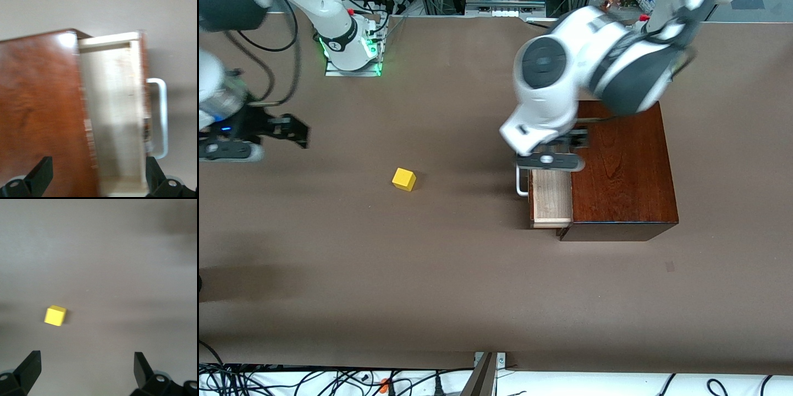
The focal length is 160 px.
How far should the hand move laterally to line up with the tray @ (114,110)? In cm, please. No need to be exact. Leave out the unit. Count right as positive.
2

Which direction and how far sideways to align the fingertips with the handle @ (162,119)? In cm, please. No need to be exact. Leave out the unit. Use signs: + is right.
16

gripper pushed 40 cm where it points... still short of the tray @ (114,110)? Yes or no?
no

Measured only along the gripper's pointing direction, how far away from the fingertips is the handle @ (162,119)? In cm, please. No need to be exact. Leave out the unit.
29

